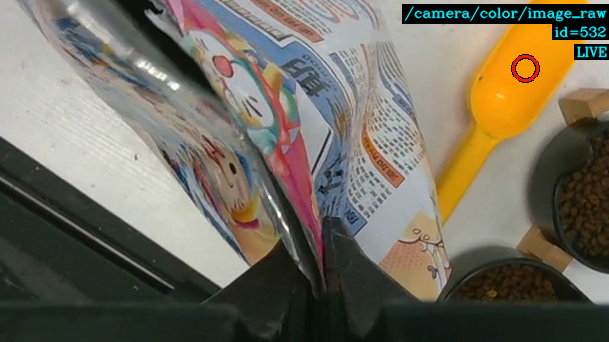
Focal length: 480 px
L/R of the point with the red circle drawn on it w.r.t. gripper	Right
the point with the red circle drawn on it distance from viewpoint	36 cm
